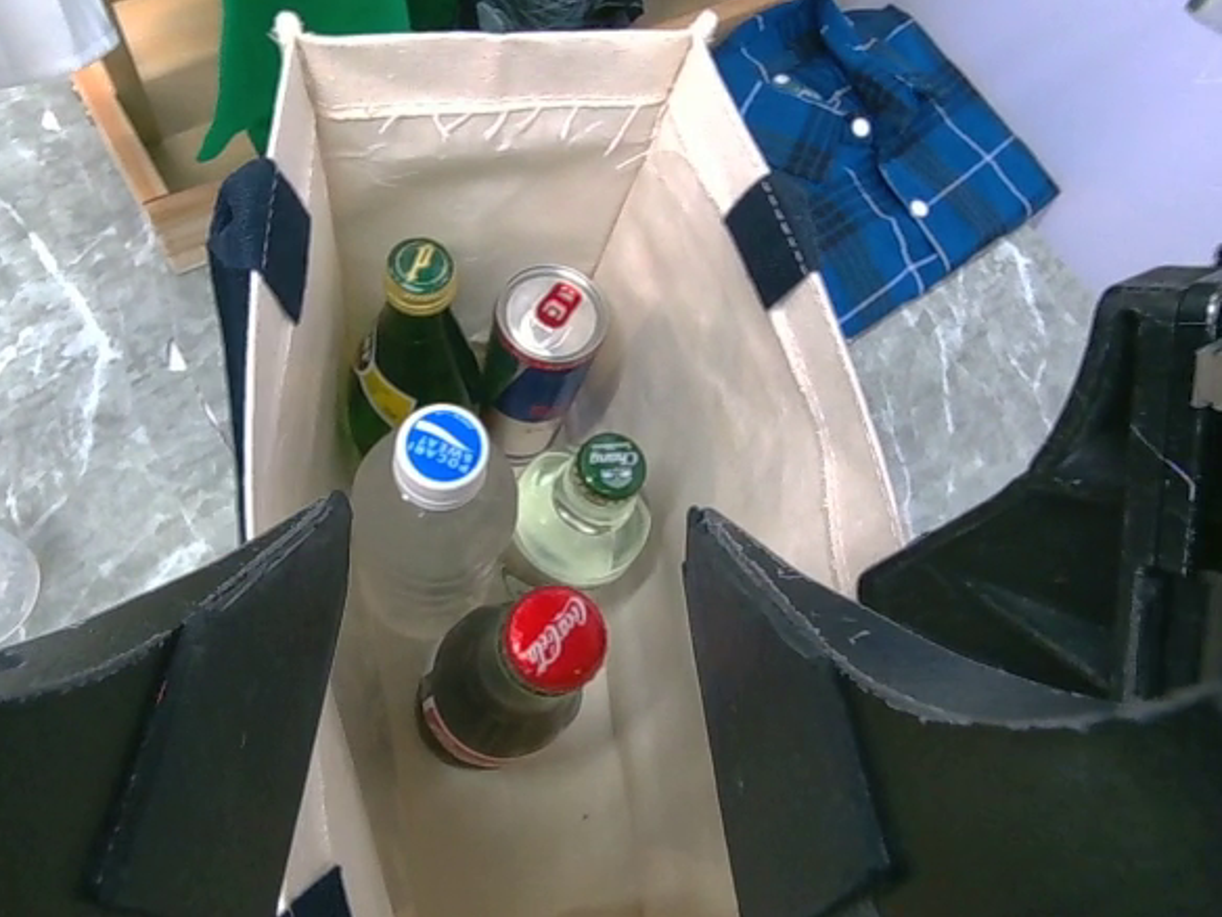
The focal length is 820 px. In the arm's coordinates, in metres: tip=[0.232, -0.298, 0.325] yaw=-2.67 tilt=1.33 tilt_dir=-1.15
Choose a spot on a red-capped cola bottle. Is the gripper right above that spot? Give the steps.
Red-capped cola bottle: at (511, 681)
Where the gripper would land: (450, 654)
Gap right in the image ≈ 0.013 m
Gap up in the image ≈ -0.017 m
Image right, in the arm's axes = (cos(yaw), sin(yaw)) = (cos(-2.67), sin(-2.67)) = (-0.891, -0.454)
Image up, in the arm's axes = (-sin(yaw), cos(yaw)) = (0.454, -0.891)
Move = gap right × image right + gap up × image up = 0.013 × (-0.891, -0.454) + (-0.017) × (0.454, -0.891) = (-0.019, 0.009) m
Goal = tip + move = (0.232, -0.298) + (-0.019, 0.009) = (0.213, -0.289) m
Distance to move = √((-0.019)² + 0.009²) = 0.021 m
Lined up (within 0.02 m)? 0.021 ≥ 0.02, so no
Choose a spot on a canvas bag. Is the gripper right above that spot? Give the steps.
Canvas bag: at (511, 147)
Where the gripper would land: (450, 654)
Gap right in the image ≈ 0.007 m
Gap up in the image ≈ 0.177 m
Image right, in the arm's axes = (cos(yaw), sin(yaw)) = (cos(-2.67), sin(-2.67)) = (-0.891, -0.454)
Image up, in the arm's axes = (-sin(yaw), cos(yaw)) = (0.454, -0.891)
Move = gap right × image right + gap up × image up = 0.007 × (-0.891, -0.454) + 0.177 × (0.454, -0.891) = (0.074, -0.161) m
Goal = tip + move = (0.232, -0.298) + (0.074, -0.161) = (0.306, -0.459) m
Distance to move = √(0.074² + (-0.161)²) = 0.177 m
Lined up (within 0.02 m)? 0.177 ≥ 0.02, so no
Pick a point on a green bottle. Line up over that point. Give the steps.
Green bottle: at (406, 346)
Where the gripper would land: (450, 654)
Gap right in the image ≈ -0.024 m
Gap up in the image ≈ 0.128 m
Image right, in the arm's axes = (cos(yaw), sin(yaw)) = (cos(-2.67), sin(-2.67)) = (-0.891, -0.454)
Image up, in the arm's axes = (-sin(yaw), cos(yaw)) = (0.454, -0.891)
Move = gap right × image right + gap up × image up = -0.024 × (-0.891, -0.454) + 0.128 × (0.454, -0.891) = (0.079, -0.103) m
Goal = tip + move = (0.232, -0.298) + (0.079, -0.103) = (0.311, -0.401) m
Distance to move = √(0.079² + (-0.103)²) = 0.130 m
Lined up already (within 0.02 m)? 0.130 ≥ 0.02, so no
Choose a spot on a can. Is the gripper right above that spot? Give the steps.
Can: at (547, 325)
Where the gripper would land: (450, 654)
Gap right in the image ≈ 0.037 m
Gap up in the image ≈ 0.154 m
Image right, in the arm's axes = (cos(yaw), sin(yaw)) = (cos(-2.67), sin(-2.67)) = (-0.891, -0.454)
Image up, in the arm's axes = (-sin(yaw), cos(yaw)) = (0.454, -0.891)
Move = gap right × image right + gap up × image up = 0.037 × (-0.891, -0.454) + 0.154 × (0.454, -0.891) = (0.037, -0.154) m
Goal = tip + move = (0.232, -0.298) + (0.037, -0.154) = (0.269, -0.452) m
Distance to move = √(0.037² + (-0.154)²) = 0.158 m
Lined up (within 0.02 m)? 0.158 ≥ 0.02, so no
